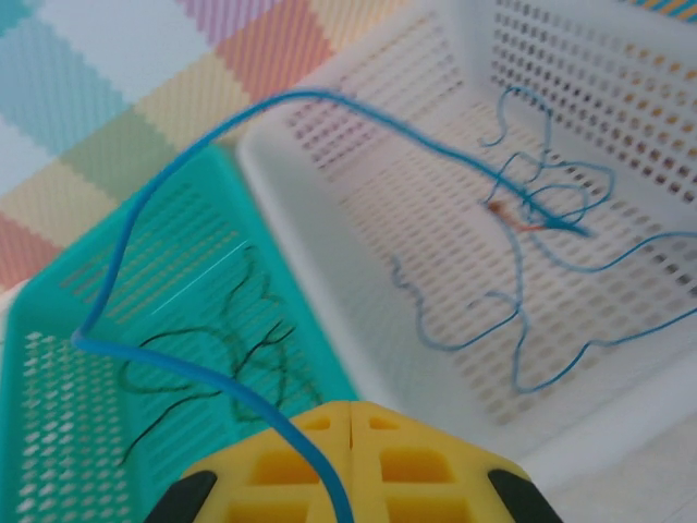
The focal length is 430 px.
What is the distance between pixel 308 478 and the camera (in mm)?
72

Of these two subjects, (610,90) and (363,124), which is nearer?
(610,90)

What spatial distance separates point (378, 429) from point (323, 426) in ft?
0.035

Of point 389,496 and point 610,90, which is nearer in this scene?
point 389,496

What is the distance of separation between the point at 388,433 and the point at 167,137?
39.8cm

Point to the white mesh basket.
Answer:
[359,196]

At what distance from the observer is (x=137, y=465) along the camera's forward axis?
0.372 metres

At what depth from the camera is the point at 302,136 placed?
398 millimetres

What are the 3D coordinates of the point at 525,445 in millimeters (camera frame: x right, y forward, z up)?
(113, 263, -113)

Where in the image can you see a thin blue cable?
(293,98)

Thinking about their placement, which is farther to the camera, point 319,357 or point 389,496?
point 319,357

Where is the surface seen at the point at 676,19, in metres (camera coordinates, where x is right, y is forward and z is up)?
(0.192, 0.246, 0.141)

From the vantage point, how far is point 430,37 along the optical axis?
1.265 feet

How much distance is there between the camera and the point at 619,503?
0.764ft

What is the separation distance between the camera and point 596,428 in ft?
0.550

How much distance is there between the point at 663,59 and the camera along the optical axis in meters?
0.252

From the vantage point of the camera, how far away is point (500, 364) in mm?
290

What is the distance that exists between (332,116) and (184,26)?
141 millimetres

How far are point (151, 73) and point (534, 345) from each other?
367 mm
